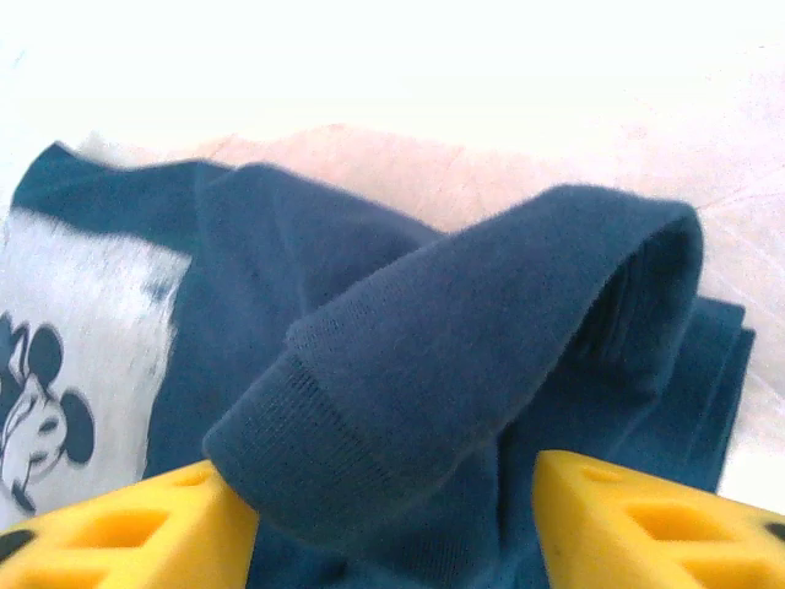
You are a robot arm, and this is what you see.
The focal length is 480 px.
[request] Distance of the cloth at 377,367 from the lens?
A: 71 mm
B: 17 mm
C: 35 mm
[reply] A
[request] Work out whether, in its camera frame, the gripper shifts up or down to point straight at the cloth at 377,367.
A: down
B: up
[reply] B
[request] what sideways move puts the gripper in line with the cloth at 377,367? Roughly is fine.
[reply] 3 mm left
